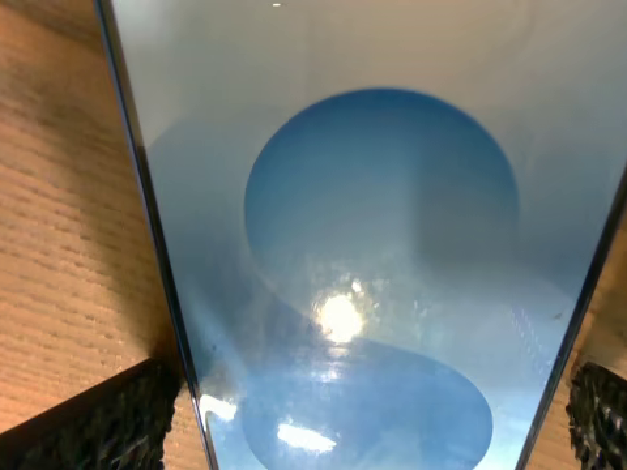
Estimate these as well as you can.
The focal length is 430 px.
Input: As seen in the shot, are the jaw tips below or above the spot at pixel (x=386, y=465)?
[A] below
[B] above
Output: [B] above
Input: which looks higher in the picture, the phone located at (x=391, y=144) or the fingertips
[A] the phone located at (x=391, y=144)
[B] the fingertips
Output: [A] the phone located at (x=391, y=144)
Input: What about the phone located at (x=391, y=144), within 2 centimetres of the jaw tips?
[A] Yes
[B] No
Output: [B] No
